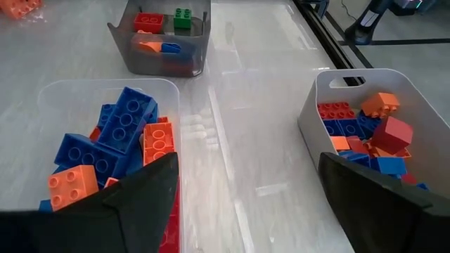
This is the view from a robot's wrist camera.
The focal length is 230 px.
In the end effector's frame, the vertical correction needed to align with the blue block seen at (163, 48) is 0.047 m up.
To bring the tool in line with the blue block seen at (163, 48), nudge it left.
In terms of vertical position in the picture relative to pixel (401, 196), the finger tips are further up.
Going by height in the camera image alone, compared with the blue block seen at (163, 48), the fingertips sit lower.
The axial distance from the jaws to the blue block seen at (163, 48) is 0.261 m.
